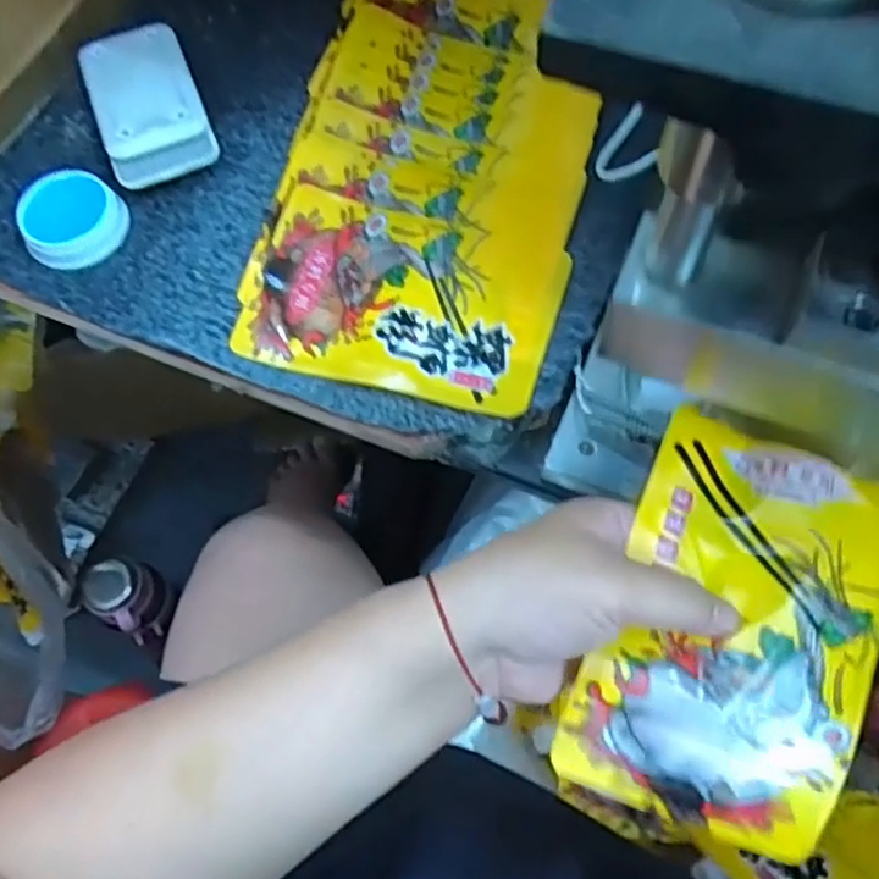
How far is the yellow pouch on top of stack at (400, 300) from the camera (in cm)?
45.7
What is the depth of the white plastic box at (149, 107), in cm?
51.6
